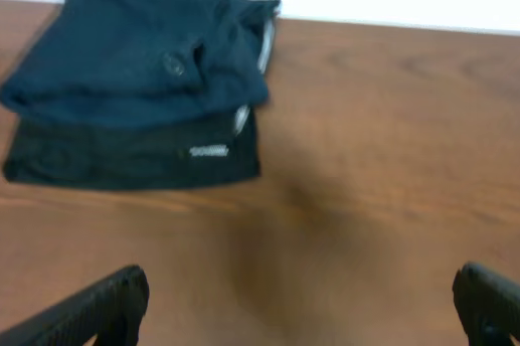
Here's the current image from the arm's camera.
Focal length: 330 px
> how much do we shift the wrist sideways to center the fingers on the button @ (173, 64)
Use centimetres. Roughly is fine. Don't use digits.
Left twelve centimetres.
